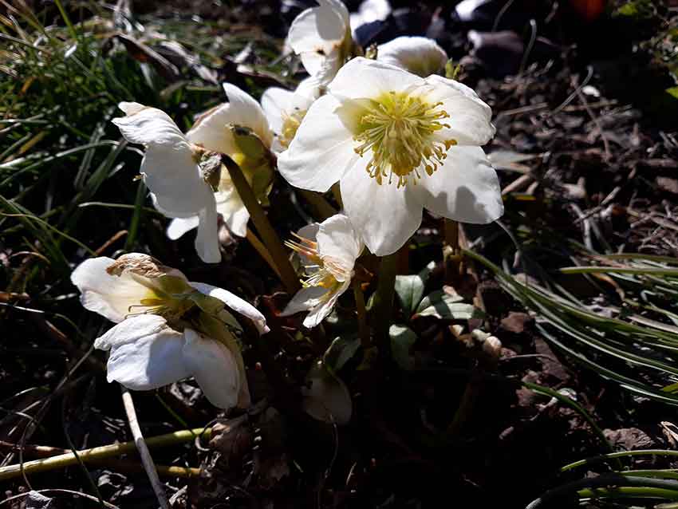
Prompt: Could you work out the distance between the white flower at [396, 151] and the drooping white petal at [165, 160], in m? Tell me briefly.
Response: Straight-line distance, the white flower at [396, 151] to the drooping white petal at [165, 160]: 0.074 meters.

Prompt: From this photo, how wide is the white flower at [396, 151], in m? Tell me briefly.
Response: A grasp on the white flower at [396, 151] requires a jaw opening of about 0.065 meters.

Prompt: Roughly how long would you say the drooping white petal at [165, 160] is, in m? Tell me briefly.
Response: The longest visible dimension of the drooping white petal at [165, 160] is 0.041 meters.

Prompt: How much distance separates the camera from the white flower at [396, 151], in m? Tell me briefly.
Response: The distance from the camera to the white flower at [396, 151] is 0.299 meters.

